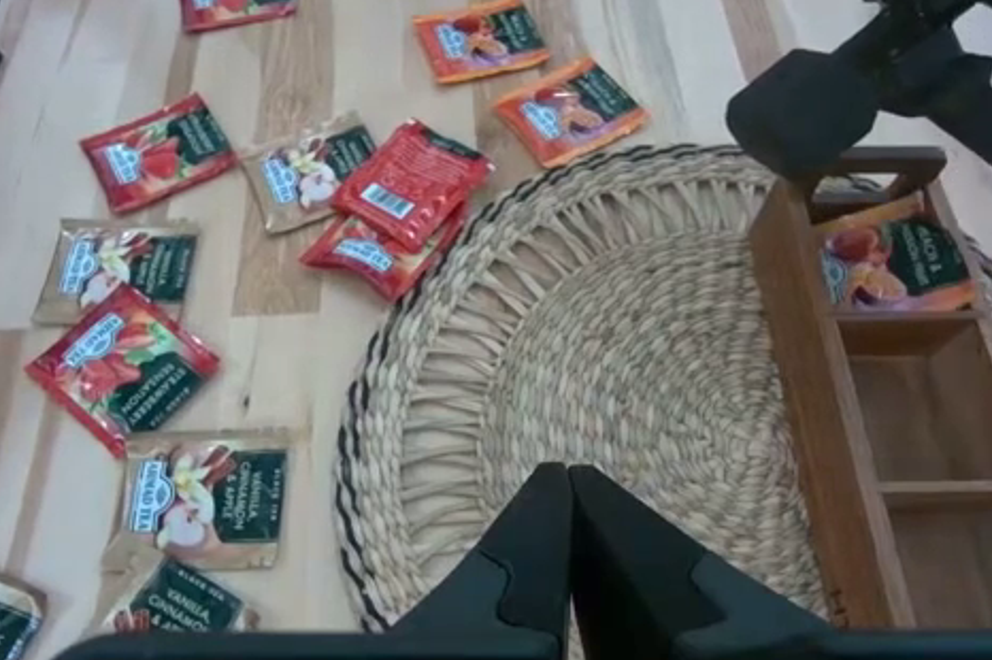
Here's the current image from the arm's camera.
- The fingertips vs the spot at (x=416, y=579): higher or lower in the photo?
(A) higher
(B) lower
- A
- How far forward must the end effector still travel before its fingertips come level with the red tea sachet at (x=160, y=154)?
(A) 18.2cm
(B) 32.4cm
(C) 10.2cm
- B
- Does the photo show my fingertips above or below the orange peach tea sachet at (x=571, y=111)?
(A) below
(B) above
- A
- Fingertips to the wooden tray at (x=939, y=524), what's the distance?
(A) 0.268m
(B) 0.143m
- A
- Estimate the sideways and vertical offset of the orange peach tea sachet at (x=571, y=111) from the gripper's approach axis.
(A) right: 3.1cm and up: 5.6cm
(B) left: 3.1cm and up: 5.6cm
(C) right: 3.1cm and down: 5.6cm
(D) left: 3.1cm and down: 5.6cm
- A
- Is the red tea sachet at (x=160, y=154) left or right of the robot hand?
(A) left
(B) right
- A
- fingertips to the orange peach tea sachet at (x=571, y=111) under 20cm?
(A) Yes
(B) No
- B
